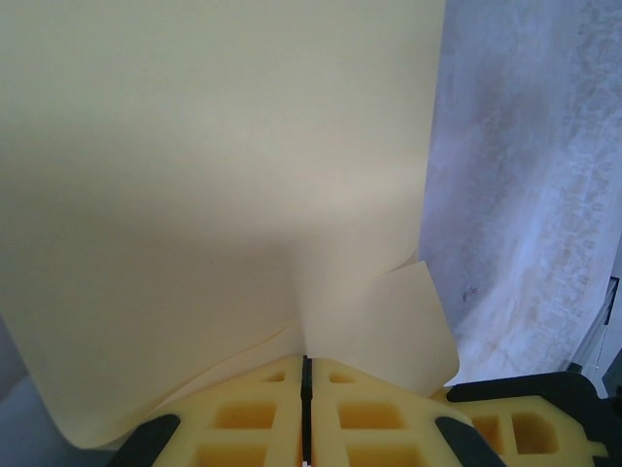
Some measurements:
how far away is the sheet at (x=214, y=194) from the camera in this shot
Report lengths in inches.
Answer:
2.7 inches
Find the distance between the sheet at (x=214, y=194) and the spot at (x=516, y=233). Report lengths in inches.
Answer:
6.7 inches
Looking at this photo, would you say the spot at (x=350, y=383) is nearer to the camera than the spot at (x=605, y=155)? Return a boolean.
Answer:
True
For the spot at (x=571, y=138) and the spot at (x=208, y=257), whose distance to the camera is larger?
Answer:
The spot at (x=571, y=138)
What depth would a depth sensor at the camera report for the spot at (x=388, y=40)? Report lengths in inches.
Answer:
3.6 inches
The spot at (x=373, y=148) — depth? Report lengths in inches.
Answer:
3.8 inches
how far away is the spot at (x=516, y=233) from the camera in this shot
Report lengths in inches.
Answer:
7.4 inches
